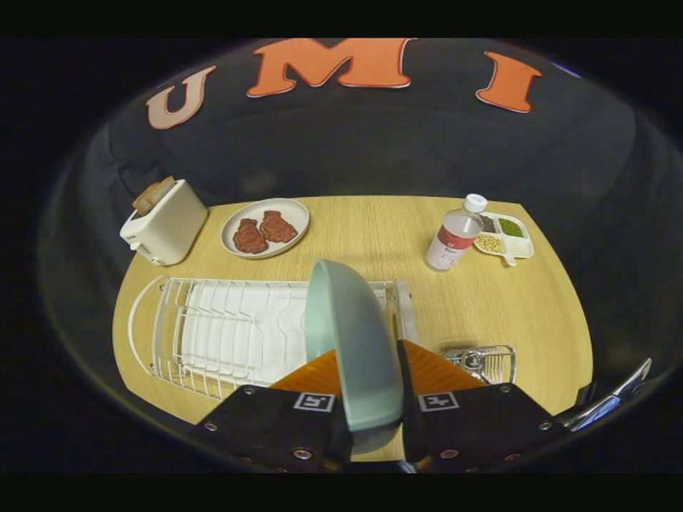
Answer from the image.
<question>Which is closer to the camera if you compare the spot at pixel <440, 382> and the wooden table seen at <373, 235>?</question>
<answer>The spot at pixel <440, 382></answer>
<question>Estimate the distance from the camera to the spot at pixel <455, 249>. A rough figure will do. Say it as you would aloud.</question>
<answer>Thirty-two centimetres</answer>
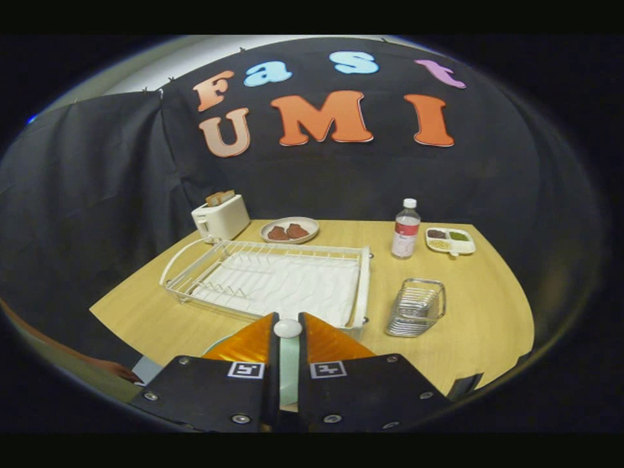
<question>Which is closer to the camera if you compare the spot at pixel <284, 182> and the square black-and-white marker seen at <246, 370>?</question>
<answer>The square black-and-white marker seen at <246, 370></answer>
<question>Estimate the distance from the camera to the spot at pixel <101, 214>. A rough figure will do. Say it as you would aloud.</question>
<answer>Fifty-five centimetres</answer>
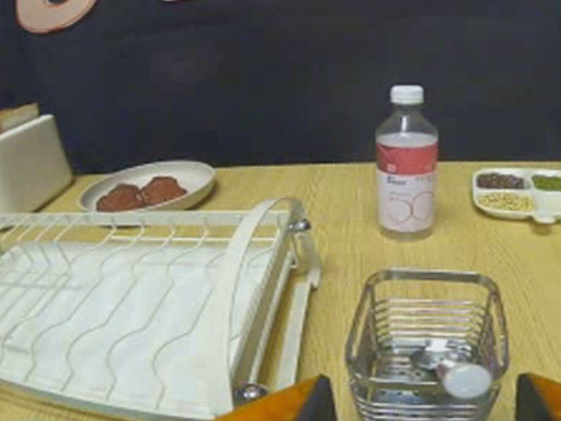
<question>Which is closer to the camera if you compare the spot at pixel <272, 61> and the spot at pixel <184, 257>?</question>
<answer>The spot at pixel <184, 257></answer>
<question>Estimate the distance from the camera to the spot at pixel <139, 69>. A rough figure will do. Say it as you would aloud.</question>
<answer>Sixty-nine centimetres</answer>
